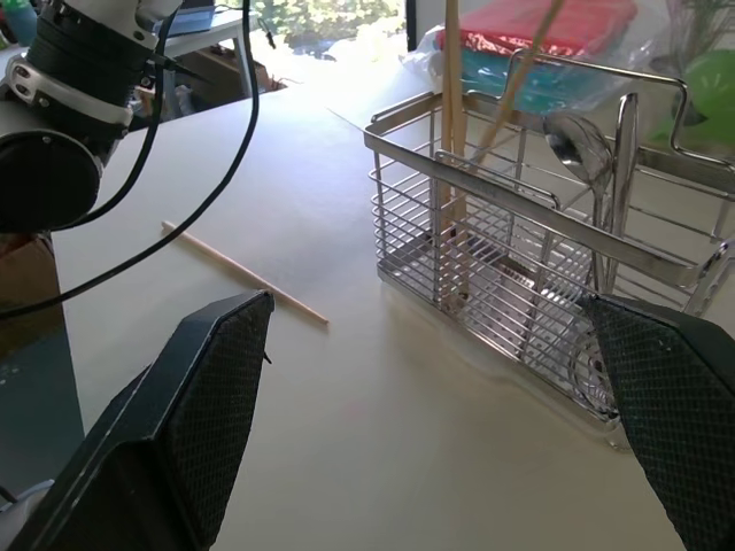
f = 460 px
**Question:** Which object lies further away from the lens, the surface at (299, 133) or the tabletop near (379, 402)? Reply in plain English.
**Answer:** The surface at (299, 133) is the farther one.

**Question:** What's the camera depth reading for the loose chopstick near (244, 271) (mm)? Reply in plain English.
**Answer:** Around 416 mm.

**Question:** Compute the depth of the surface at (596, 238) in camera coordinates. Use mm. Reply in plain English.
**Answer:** 189 mm or so.

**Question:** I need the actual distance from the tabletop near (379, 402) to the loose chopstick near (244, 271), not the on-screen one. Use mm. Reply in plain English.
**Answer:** Roughly 187 mm.

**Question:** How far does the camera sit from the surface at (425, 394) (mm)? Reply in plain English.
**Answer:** Approximately 302 mm.

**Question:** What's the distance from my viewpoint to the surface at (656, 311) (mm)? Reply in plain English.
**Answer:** The surface at (656, 311) sits about 80 mm away.

